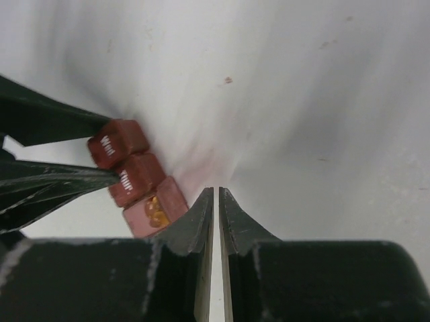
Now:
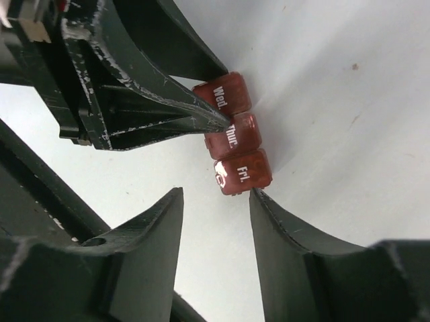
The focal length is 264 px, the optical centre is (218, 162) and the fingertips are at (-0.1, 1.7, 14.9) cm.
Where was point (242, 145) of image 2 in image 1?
[138, 189]
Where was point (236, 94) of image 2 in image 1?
[119, 139]
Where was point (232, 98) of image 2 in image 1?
[118, 144]
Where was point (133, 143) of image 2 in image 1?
[25, 220]
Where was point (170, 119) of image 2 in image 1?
[40, 191]
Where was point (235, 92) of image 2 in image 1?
[118, 138]
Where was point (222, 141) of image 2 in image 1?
[120, 189]
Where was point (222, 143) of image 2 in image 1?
[121, 191]
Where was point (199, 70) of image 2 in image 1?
[85, 127]
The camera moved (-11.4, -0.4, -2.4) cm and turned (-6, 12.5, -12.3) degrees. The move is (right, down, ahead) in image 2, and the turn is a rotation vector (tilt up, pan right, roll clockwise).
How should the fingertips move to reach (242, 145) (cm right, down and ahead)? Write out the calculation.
Match in image 1: (138, 189)
Lens distortion: small
Corrected for the turn = (138, 189) rotated by (6, -12.5, 12.3) degrees = (69, 137)
Disparity in x = 69 − 242 = -173 px
Pixels from centre = 69 − 218 = -149 px
Depth = (focal length × move right − pixels from centre × move ahead) ÷ disparity = (264 × (-11.4) − (-149) × (-2.4)) ÷ (-173) = (-3009.6 − 357.6) ÷ (-173) = -3367.2 ÷ (-173) = 19.5 cm
Right of the camera = (x − centre x) × depth ÷ focal length = (242 − 218) × 19.5 ÷ 264 = 1.8 cm
Down from the camera = (y − centre y) × depth ÷ focal length = (145 − 162) × 19.5 ÷ 264 = -1.3 cm
Offset = (right, down, depth) − fingertips = (1.8, -1.3, 19.5) − (-0.1, 1.7, 14.9) = (1.9, -3.0, 4.6) cm
If I closed now, would that point be between the fingertips? no
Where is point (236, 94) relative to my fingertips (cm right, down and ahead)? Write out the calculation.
Match in image 1: (119, 139)
Lens distortion: small
Corrected for the turn = (119, 139) rotated by (6, -12.5, 12.3) degrees = (55, 76)
Disparity in x = 55 − 236 = -181 px
Pixels from centre = 55 − 218 = -163 px
Depth = (focal length × move right − pixels from centre × move ahead) ÷ disparity = (264 × (-11.4) − (-163) × (-2.4)) ÷ (-181) = (-3009.6 − 391.2) ÷ (-181) = -3400.8 ÷ (-181) = 18.8 cm
Right of the camera = (x − centre x) × depth ÷ focal length = (236 − 218) × 18.8 ÷ 264 = 1.3 cm
Down from the camera = (y − centre y) × depth ÷ focal length = (94 − 162) × 18.8 ÷ 264 = -4.8 cm
Offset = (right, down, depth) − fingertips = (1.3, -4.8, 18.8) − (-0.1, 1.7, 14.9) = (1.4, -6.5, 3.9) cm
If I closed now, would that point be between the fingertips? no
